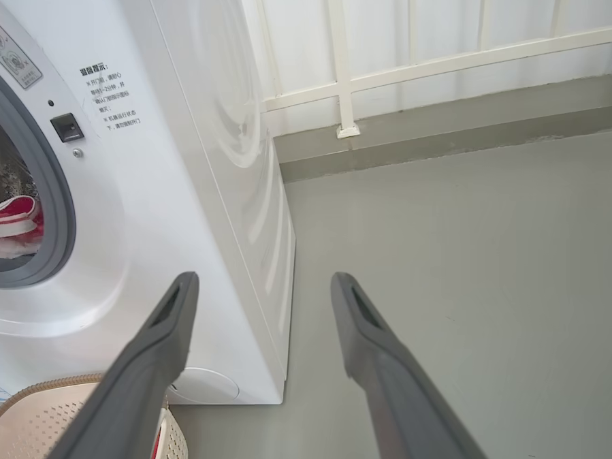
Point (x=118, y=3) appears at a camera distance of 205 mm.
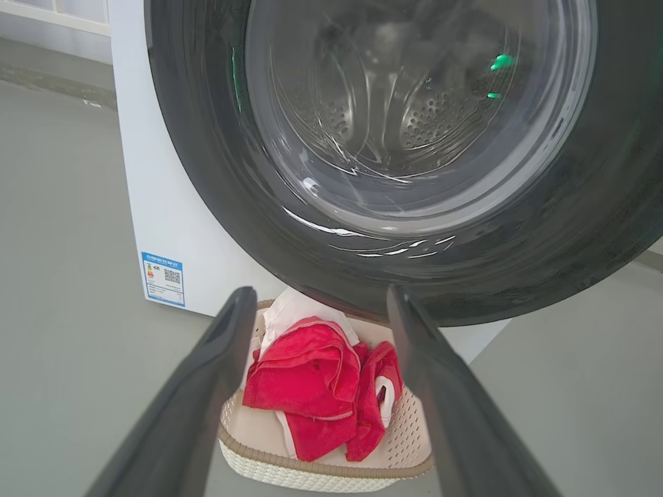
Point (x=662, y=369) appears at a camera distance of 881 mm.
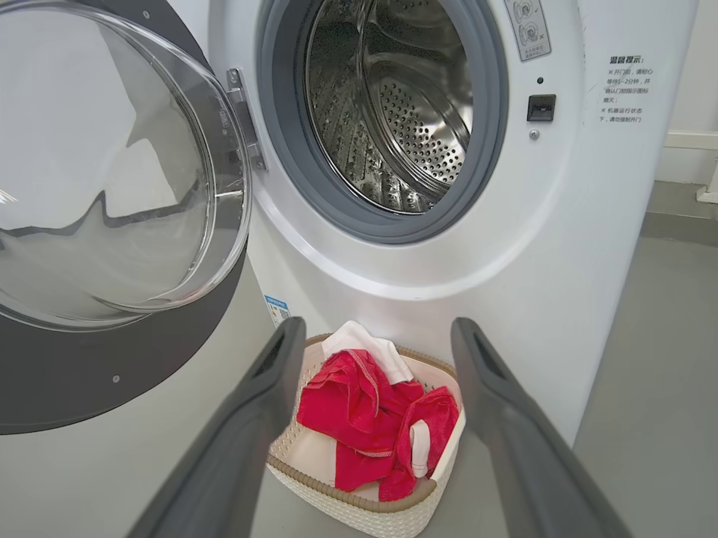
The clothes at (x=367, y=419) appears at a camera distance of 460 mm.
